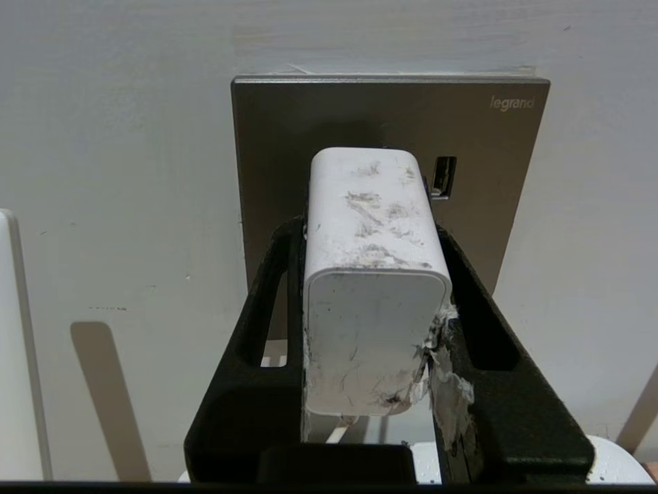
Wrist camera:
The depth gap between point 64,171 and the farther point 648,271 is 4.3 cm.
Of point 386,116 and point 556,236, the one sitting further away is point 556,236.
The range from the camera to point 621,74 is 13.8 cm.
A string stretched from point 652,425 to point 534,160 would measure 18.3 cm.
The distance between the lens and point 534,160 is 15.0 cm.
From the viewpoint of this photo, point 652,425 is 23.6 cm away.
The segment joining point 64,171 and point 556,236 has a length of 17.1 cm.
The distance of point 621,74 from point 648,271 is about 8.5 cm.
